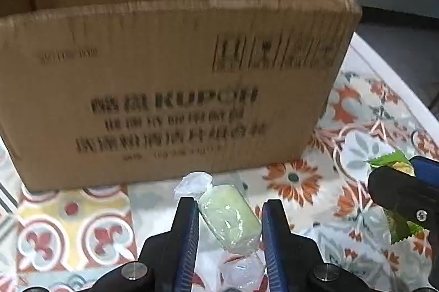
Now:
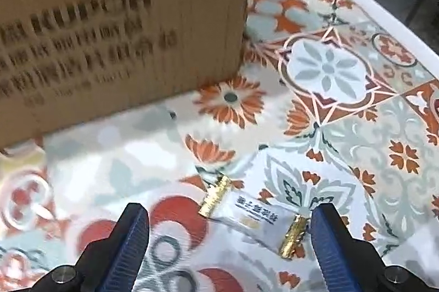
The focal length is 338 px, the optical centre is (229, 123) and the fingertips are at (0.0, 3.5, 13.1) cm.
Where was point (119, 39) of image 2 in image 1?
[221, 122]
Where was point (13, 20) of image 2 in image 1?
[139, 93]
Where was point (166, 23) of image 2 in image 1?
[262, 116]
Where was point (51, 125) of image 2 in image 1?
[138, 177]
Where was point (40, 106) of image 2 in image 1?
[135, 161]
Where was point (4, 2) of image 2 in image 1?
[135, 76]
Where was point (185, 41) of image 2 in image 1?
[271, 131]
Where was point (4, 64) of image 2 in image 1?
[118, 124]
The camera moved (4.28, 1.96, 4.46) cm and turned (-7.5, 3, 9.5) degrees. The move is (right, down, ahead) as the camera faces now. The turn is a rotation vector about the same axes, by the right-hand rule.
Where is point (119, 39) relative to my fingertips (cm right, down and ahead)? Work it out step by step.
In image 1: (221, 122)
Lens distortion: too large to triangulate
Estimated depth ~ 18.0 cm
Right of the camera ~ -6.2 cm
Down from the camera ~ -4.8 cm
From the fingertips = (right, down, depth) - fingertips = (-6.2, -4.8, 18.0) - (0.0, 3.5, 13.1) = (-6.2, -8.3, 4.9) cm
Between the fingers? no
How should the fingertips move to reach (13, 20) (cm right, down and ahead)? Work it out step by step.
In image 1: (139, 93)
Lens distortion: too large to triangulate
Estimated depth ~ 13.8 cm
Right of the camera ~ -10.8 cm
Down from the camera ~ -5.2 cm
From the fingertips = (right, down, depth) - fingertips = (-10.8, -5.2, 13.8) - (0.0, 3.5, 13.1) = (-10.8, -8.7, 0.7) cm
Between the fingers? no
